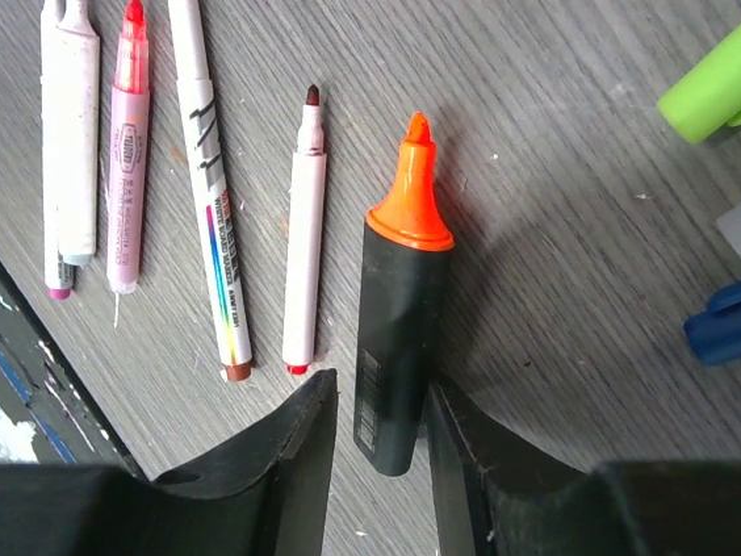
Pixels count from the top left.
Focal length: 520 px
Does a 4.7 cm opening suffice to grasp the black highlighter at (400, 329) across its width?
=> yes
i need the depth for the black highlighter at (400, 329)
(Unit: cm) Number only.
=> 12.8
